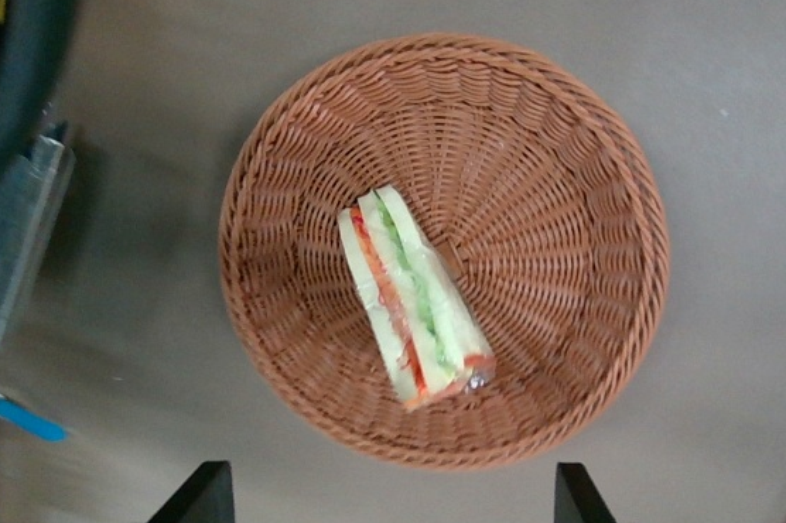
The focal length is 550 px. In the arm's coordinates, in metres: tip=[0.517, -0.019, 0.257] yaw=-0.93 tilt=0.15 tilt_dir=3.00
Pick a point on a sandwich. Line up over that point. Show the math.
Sandwich: at (412, 298)
Where the gripper would land: (445, 310)
Error right in the picture ≈ -0.020 m
Error up in the picture ≈ 0.005 m
Picture right, in the arm's axes = (cos(yaw), sin(yaw)) = (cos(-0.93), sin(-0.93)) = (0.598, -0.802)
Picture up, in the arm's axes = (-sin(yaw), cos(yaw)) = (0.802, 0.598)
Move = error right * picture right + error up * picture up = -0.020 * (0.598, -0.802) + 0.005 * (0.802, 0.598) = (-0.008, 0.019) m
Goal = tip + move = (0.517, -0.019) + (-0.008, 0.019) = (0.509, 0.000) m
Length of the move = sqrt((-0.008)^2 + 0.019^2) = 0.021 m
Lined up before moving (within 0.02 m)? 0.021 >= 0.02, so no
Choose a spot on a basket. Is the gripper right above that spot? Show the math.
Basket: at (577, 215)
Where the gripper would land: (445, 310)
Error right in the picture ≈ 0.084 m
Error up in the picture ≈ 0.044 m
Picture right, in the arm's axes = (cos(yaw), sin(yaw)) = (cos(-0.93), sin(-0.93)) = (0.598, -0.802)
Picture up, in the arm's axes = (-sin(yaw), cos(yaw)) = (0.802, 0.598)
Move = error right * picture right + error up * picture up = 0.084 * (0.598, -0.802) + 0.044 * (0.802, 0.598) = (0.086, -0.041) m
Goal = tip + move = (0.517, -0.019) + (0.086, -0.041) = (0.603, -0.060) m
Length of the move = sqrt(0.086^2 + (-0.041)^2) = 0.095 m
Lined up (within 0.02 m)? 0.095 >= 0.02, so no
